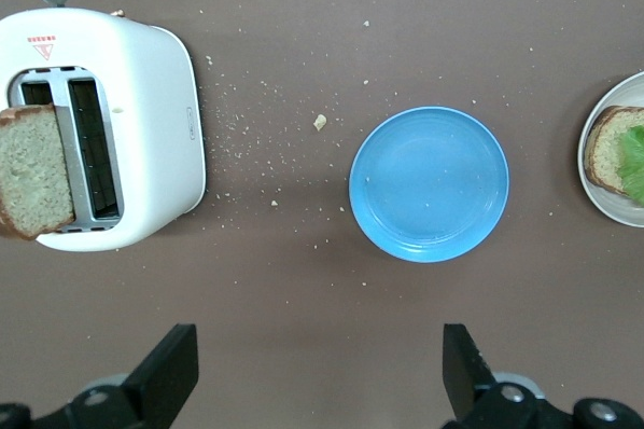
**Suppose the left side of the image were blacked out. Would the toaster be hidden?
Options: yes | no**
yes

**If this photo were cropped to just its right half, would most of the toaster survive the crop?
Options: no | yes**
no

